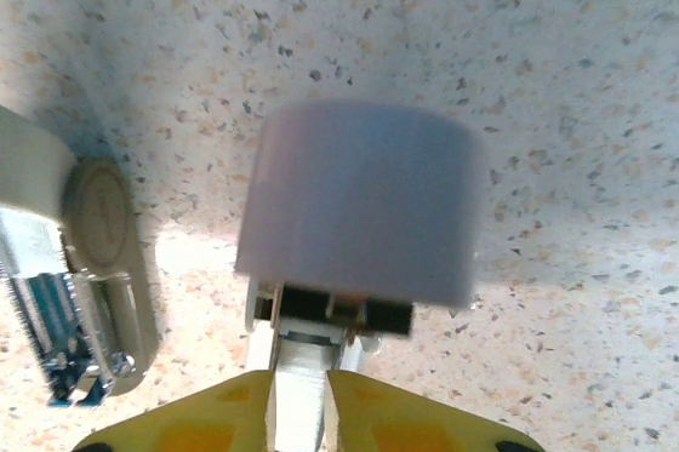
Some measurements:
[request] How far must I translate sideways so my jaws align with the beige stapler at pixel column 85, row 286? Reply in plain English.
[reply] The horizontal offset in the image from the tool tip to the beige stapler at pixel column 85, row 286 is 4.5 cm left.
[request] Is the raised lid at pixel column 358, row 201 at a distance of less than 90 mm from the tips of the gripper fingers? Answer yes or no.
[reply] Yes
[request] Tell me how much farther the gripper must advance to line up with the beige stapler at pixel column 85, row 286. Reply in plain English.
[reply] The axial distance from the jaws to the beige stapler at pixel column 85, row 286 is 1.5 cm.
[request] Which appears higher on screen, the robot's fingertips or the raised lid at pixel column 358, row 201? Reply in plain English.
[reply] The raised lid at pixel column 358, row 201 is higher in the image.
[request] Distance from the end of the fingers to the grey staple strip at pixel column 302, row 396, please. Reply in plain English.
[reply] The Euclidean distance from the gripper fingertips to the grey staple strip at pixel column 302, row 396 is 0.5 cm.
